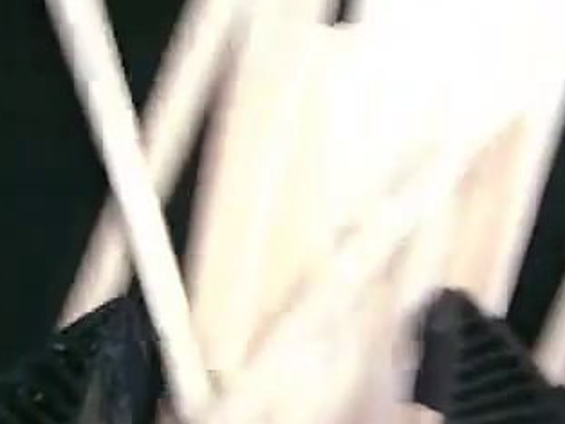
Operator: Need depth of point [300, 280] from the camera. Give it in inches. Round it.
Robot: 5 in
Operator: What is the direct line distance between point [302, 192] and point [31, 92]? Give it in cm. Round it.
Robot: 4 cm
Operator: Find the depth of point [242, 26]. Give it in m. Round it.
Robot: 0.12 m
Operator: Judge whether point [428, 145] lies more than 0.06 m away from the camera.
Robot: yep
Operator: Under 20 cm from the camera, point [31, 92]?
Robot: yep
